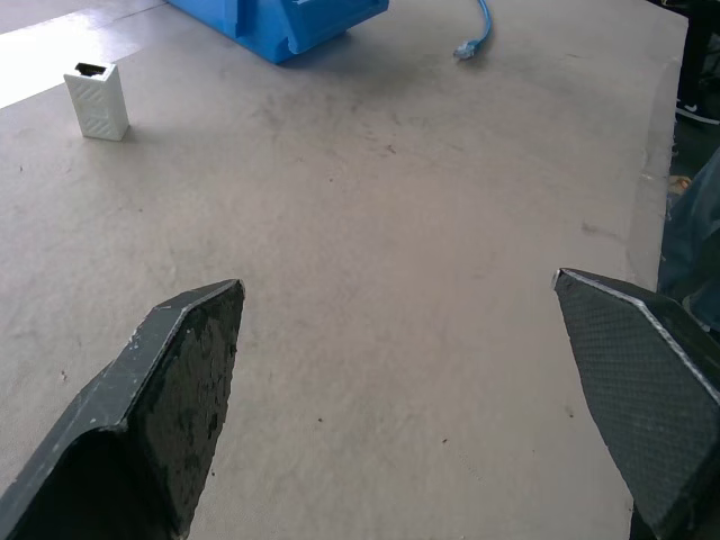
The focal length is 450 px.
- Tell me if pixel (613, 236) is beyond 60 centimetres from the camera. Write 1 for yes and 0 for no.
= 0
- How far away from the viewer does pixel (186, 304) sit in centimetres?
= 7.8
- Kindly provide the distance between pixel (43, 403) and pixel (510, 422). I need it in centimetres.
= 17.3
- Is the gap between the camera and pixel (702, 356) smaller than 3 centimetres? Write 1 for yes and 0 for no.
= 0
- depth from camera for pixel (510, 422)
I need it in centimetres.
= 17.9
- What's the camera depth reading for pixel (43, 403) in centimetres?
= 15.1
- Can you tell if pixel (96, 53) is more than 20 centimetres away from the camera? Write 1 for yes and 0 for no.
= 1
